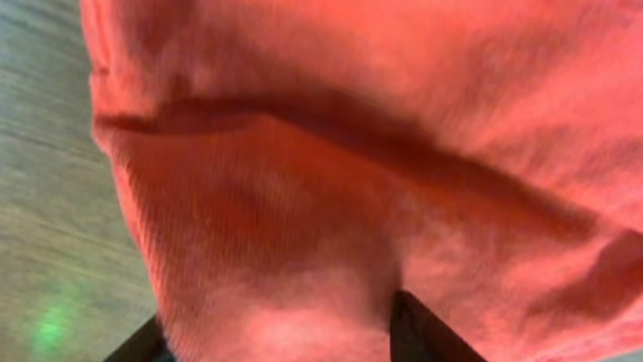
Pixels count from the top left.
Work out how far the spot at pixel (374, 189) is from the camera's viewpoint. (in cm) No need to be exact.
11
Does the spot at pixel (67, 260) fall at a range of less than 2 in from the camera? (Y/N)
N
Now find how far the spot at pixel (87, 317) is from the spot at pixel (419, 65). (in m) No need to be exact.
0.12
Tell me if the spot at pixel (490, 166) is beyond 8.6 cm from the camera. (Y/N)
Y
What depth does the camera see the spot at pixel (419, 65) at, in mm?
100
